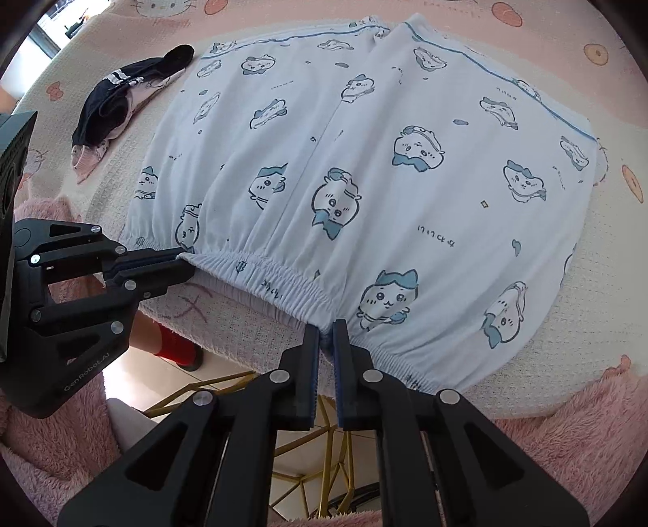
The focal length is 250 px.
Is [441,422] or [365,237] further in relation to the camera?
[365,237]

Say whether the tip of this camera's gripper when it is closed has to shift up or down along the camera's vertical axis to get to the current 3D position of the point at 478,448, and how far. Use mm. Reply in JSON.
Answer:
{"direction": "down", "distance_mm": 20}

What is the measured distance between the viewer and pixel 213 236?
6.06 inches

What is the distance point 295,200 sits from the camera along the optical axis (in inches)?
5.92

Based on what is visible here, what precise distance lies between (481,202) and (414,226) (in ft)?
0.184

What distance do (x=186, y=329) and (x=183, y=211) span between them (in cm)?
8.6

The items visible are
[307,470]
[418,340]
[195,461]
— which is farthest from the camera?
[307,470]

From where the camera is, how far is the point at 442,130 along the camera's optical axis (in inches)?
6.06

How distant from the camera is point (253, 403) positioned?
60mm

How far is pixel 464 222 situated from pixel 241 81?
0.792ft

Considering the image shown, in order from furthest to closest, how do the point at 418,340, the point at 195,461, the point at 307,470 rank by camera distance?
1. the point at 307,470
2. the point at 418,340
3. the point at 195,461

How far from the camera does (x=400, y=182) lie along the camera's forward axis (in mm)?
149

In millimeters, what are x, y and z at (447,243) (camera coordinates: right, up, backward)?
(74, 16, -136)

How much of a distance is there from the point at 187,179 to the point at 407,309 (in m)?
0.183

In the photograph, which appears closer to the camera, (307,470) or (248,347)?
(248,347)

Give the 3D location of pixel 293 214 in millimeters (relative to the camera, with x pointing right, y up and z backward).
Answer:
(-18, 34, -149)

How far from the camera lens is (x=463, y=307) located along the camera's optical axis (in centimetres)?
12.6

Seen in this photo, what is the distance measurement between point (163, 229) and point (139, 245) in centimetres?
2.6

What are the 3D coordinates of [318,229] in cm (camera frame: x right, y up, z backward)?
(-0.3, 2.3, -14.4)

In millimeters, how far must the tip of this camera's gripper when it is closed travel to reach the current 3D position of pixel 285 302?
29

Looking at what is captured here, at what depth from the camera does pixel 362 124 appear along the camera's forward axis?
0.507ft

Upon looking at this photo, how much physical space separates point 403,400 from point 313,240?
0.099m

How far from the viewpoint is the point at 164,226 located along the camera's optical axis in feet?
0.530

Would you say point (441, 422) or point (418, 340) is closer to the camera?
point (441, 422)

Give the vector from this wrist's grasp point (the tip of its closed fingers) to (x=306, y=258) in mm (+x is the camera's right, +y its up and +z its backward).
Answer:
(-11, 43, -12)

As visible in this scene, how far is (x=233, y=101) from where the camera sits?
0.184m

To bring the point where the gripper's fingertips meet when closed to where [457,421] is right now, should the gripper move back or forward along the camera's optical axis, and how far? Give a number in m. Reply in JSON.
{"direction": "back", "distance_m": 0.071}
